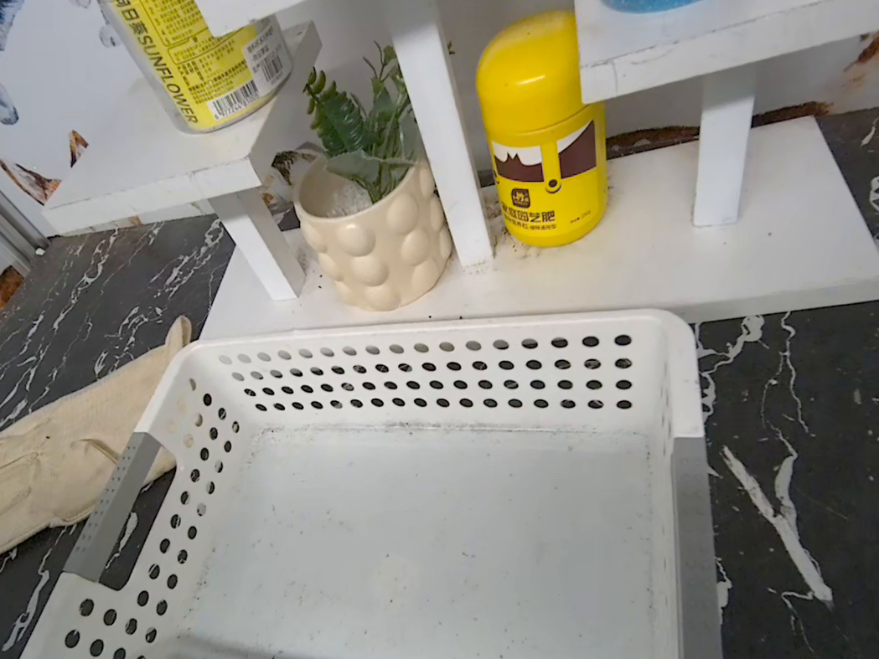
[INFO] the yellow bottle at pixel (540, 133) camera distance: 33.0 cm.
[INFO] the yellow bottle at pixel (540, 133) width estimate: 6.8 cm.
